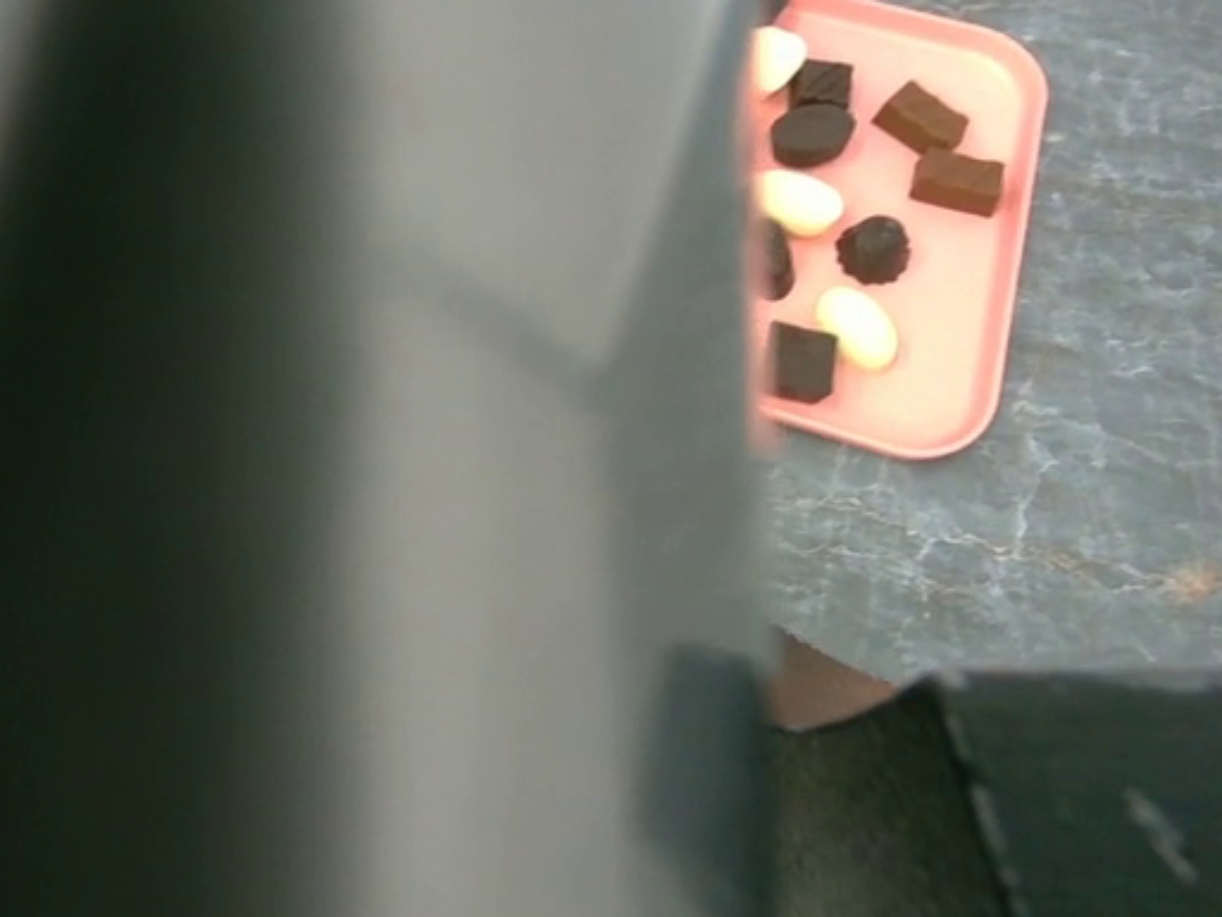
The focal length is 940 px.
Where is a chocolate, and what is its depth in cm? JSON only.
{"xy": [911, 115], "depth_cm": 40.7}
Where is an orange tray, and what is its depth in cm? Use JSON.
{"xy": [923, 410], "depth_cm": 36.5}
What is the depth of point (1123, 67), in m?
0.43
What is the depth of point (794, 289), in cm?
38.8
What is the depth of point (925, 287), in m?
0.39
